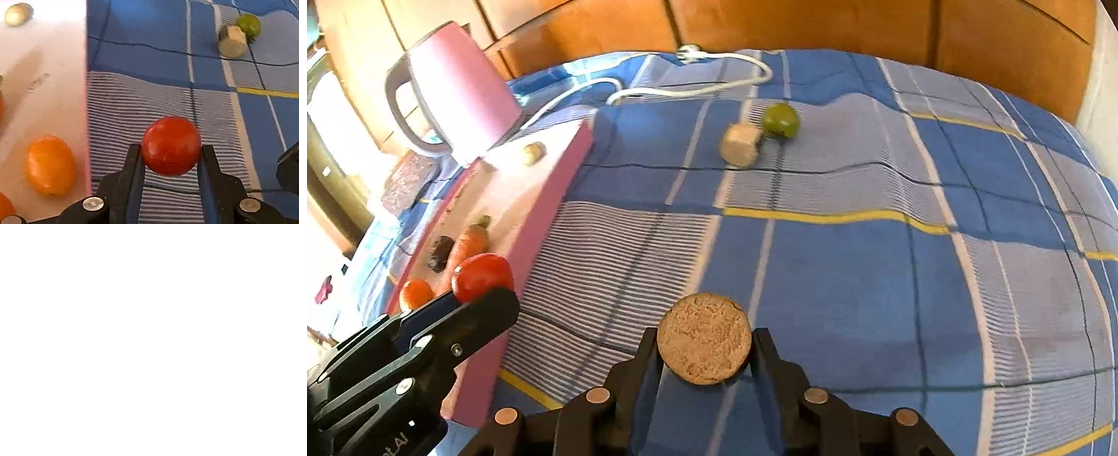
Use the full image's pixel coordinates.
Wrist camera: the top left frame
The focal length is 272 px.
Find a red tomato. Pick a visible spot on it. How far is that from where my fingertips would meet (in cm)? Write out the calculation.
Where the fingertips would meet: pixel (169, 151), depth: about 13.1 cm
Red tomato: pixel (170, 145), depth: about 10.7 cm
Forward = object depth - fingertip depth = 10.7 - 13.1 = -2.4 cm
Right of the fingertips: about 0.1 cm
Down from the fingertips: about -0.9 cm
Straight-line distance = sqrt(forward^2 + right^2 + down^2) = sqrt((-2.4)^2 + 0.1^2 + (-0.9)^2) = 2.6 cm
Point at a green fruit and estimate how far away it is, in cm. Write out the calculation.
Location: (248, 25)
Edge pixels: (241, 13), (257, 37)
Size in the image = sqrt((257 - 241)^2 + (37 - 13)^2) = 29 px
True size: about 3.5 cm
Depth = focal length * true size / size in the image = 272 * 3.5 / 29 = 32.8 cm
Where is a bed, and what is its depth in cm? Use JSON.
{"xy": [282, 108], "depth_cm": 25.3}
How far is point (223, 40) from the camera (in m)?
0.29
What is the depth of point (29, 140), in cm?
17.9
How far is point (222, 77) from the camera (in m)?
0.27
